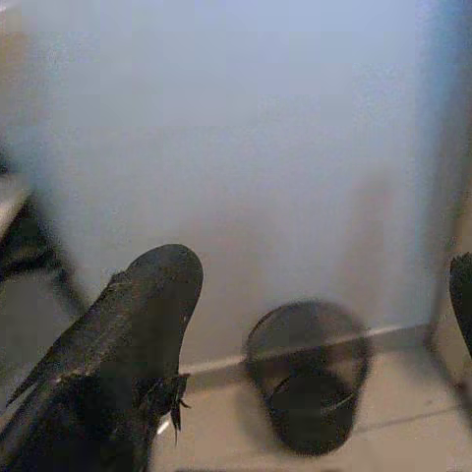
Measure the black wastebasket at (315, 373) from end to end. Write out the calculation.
Physical size ≈ 31.0 cm
Opposite edges: (283, 305), (346, 437)
Apparent size = sqrt((346 - 283)^2 + (437 - 305)^2) = 146 px
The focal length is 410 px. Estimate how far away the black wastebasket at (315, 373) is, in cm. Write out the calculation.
Distance = focal length * physical size / apparent size = 410 * 31.0 / 146 = 87.1 cm
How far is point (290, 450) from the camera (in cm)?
87.5
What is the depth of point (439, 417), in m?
0.902
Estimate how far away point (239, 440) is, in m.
0.891
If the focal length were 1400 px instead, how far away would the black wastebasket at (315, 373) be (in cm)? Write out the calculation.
Distance = focal length * physical size / apparent size = 1400 * 31.0 / 146 = 297.3 cm
